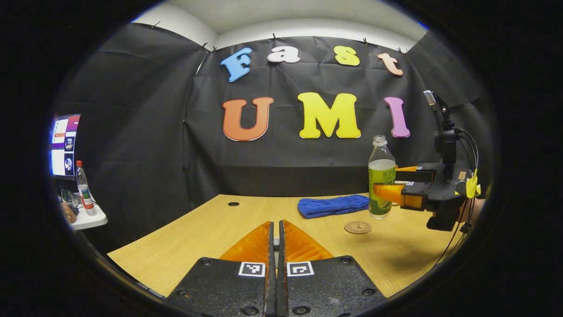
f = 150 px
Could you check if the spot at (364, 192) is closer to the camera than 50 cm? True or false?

false

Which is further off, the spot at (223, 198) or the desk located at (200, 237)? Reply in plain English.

Between the desk located at (200, 237) and the spot at (223, 198), the one that lies farther from the camera is the spot at (223, 198).

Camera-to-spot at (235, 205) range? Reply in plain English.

The distance between the camera and the spot at (235, 205) comes out to 60.5 cm.

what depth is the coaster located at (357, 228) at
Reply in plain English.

Looking through the camera, the coaster located at (357, 228) is about 36.7 cm away.

